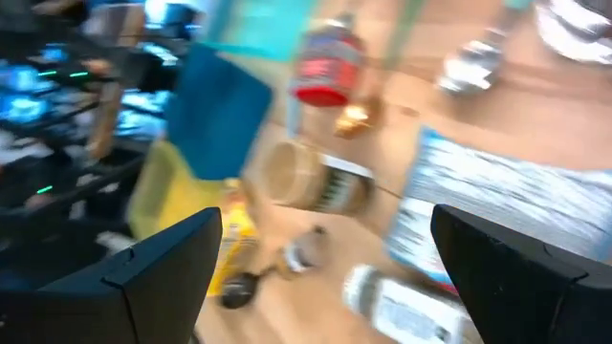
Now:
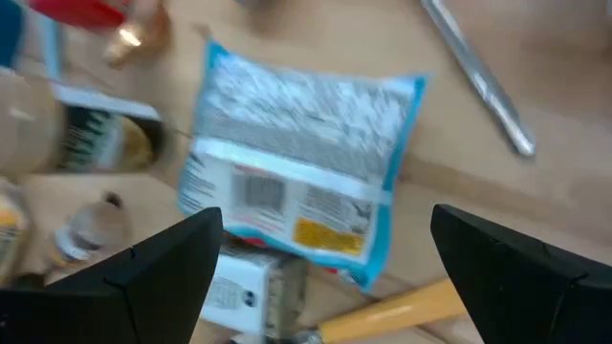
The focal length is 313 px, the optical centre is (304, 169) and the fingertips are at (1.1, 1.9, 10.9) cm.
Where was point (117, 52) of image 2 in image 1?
[342, 125]
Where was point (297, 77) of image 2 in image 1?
[504, 163]
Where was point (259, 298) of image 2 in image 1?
[452, 336]
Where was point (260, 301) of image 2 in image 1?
[453, 339]
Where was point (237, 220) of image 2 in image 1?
[438, 267]
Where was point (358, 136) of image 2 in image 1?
[565, 219]
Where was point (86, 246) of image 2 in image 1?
[302, 262]
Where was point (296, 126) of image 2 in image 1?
[502, 202]
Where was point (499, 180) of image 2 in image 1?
out of view
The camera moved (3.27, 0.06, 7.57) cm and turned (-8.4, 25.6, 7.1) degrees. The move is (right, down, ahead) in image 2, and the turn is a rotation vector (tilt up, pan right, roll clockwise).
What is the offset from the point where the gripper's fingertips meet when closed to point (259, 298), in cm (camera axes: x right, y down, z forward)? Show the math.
Same point in image 1: (452, 336)
Lens distortion: too large to triangulate
Depth ~ 17.2 cm
Right of the camera = (x - centre x) * depth / focal length = (259 - 304) * 17.2 / 313 = -2.5 cm
Down from the camera = (y - centre y) * depth / focal length = (298 - 169) * 17.2 / 313 = 7.1 cm
Offset = (right, down, depth) - fingertips = (-2.5, 7.1, 17.2) - (1.1, 1.9, 10.9) = (-3.6, 5.2, 6.3) cm
Between the fingers? no
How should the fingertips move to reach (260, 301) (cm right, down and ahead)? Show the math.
Same point in image 1: (453, 339)
Lens distortion: small
With the camera's turn undone = (453, 339) rotated by (8.4, -25.6, -7.1) degrees = (313, 261)
Parallax in x = 313 - 260 = 53 px
Pixels from centre = 313 - 304 = 9 px
Depth = (focal length * move right - pixels from centre * move ahead) / parallax = (313 * 3.27 - 9 * 7.57) / 53 = (1023.51 - 68.13) / 53 = 955.38 / 53 = 18.0 cm
Right of the camera = (x - centre x) * depth / focal length = (260 - 304) * 18.0 / 313 = -2.5 cm
Down from the camera = (y - centre y) * depth / focal length = (301 - 169) * 18.0 / 313 = 7.6 cm
Offset = (right, down, depth) - fingertips = (-2.5, 7.6, 18.0) - (1.1, 1.9, 10.9) = (-3.6, 5.7, 7.1) cm
Between the fingers? no
